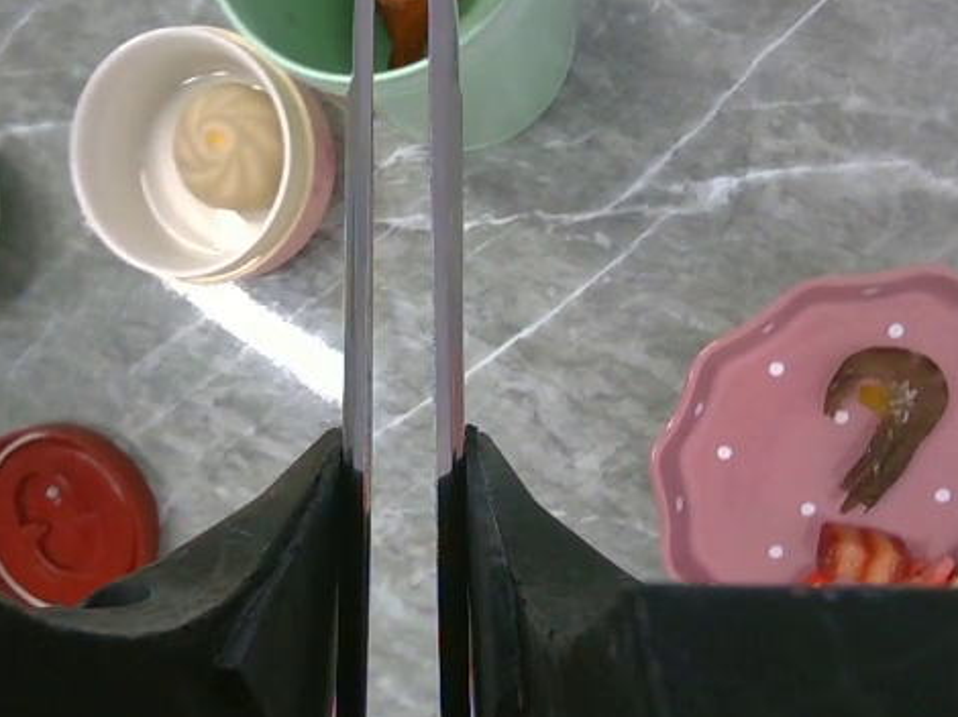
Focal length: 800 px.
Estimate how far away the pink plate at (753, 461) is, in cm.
36.0
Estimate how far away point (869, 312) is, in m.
0.34
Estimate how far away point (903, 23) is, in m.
0.34
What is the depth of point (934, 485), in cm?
34.8
